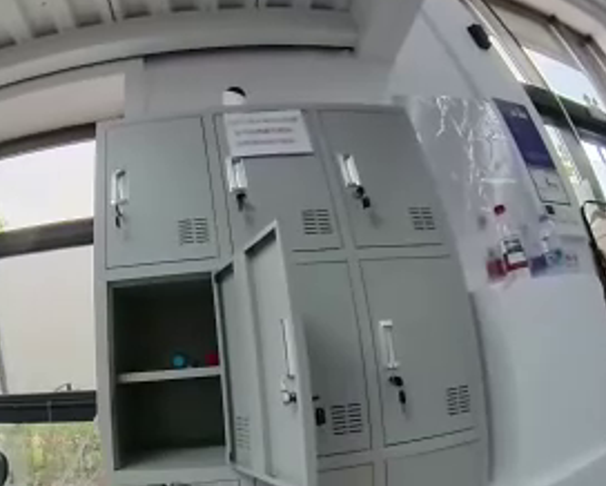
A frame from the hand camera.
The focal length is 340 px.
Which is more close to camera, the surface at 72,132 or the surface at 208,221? the surface at 208,221
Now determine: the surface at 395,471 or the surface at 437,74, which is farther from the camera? the surface at 437,74
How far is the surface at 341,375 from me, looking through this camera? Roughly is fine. 71 centimeters
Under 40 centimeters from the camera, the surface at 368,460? no
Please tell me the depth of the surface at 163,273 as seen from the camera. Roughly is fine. 70 centimeters
